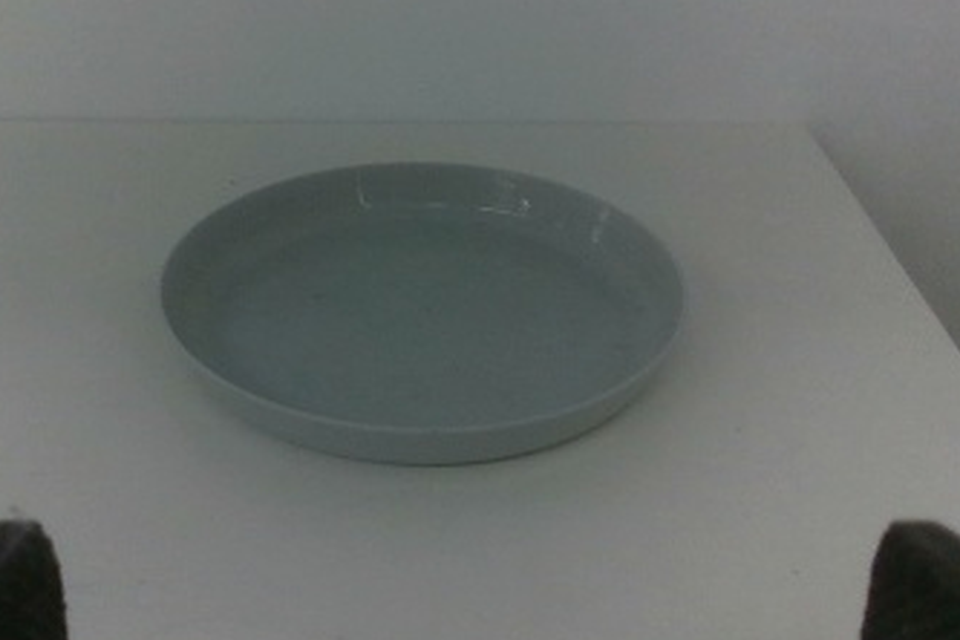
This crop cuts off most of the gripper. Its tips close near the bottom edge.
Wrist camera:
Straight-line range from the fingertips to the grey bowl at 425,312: 0.363 m.
